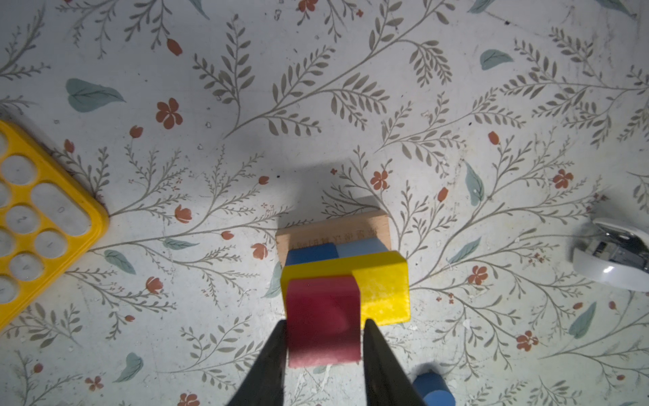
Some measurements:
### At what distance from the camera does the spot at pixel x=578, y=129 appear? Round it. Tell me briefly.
0.16 m, roughly.

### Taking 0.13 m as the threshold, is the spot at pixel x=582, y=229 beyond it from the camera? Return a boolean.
true

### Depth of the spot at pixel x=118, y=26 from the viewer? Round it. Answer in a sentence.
I'd say 0.13 m.

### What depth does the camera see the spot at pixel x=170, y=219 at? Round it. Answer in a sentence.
It's 0.15 m away.

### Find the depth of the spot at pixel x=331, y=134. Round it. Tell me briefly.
Looks like 0.15 m.

